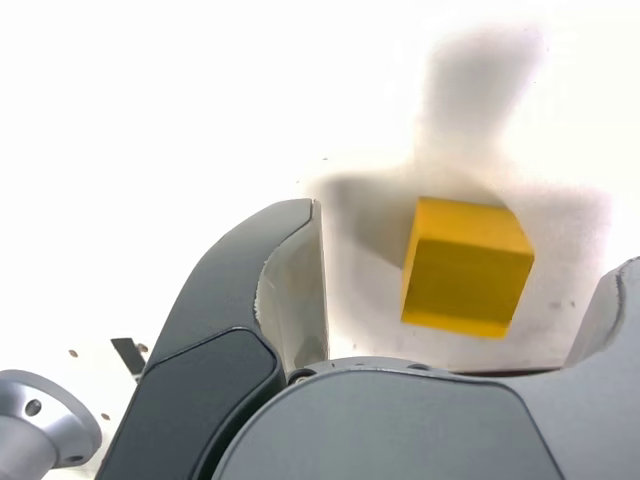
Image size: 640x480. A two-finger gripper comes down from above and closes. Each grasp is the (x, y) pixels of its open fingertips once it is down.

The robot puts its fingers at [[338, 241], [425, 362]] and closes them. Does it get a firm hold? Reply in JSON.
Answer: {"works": false, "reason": "slips"}

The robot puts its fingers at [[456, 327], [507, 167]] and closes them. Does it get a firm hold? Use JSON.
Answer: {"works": true}

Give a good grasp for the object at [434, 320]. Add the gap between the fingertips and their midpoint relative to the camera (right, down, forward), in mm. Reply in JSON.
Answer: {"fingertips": [[380, 245], [541, 257]], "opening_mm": 68, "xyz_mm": [62, 5, 171]}

